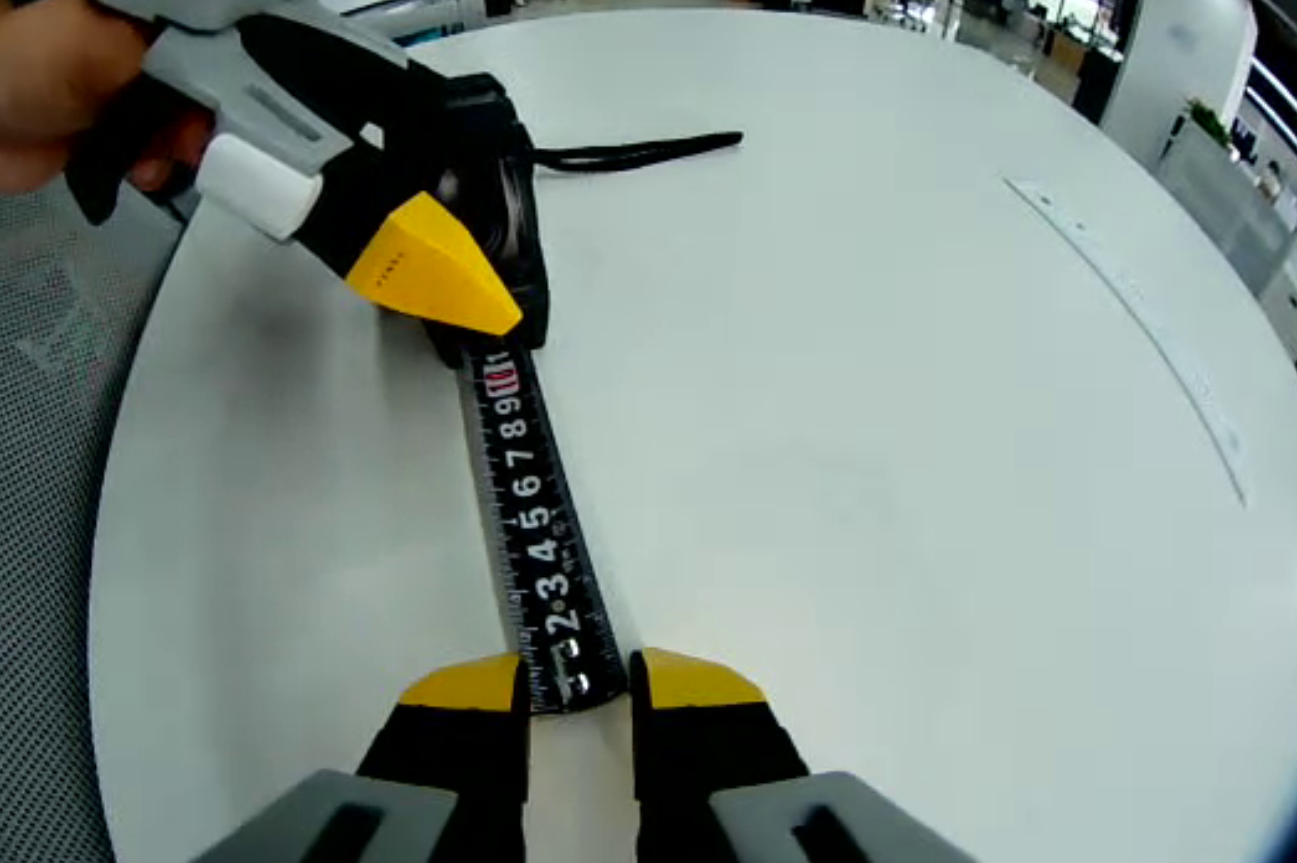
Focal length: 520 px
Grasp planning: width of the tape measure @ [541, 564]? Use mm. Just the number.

23

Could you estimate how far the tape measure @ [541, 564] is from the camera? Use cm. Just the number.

12.5

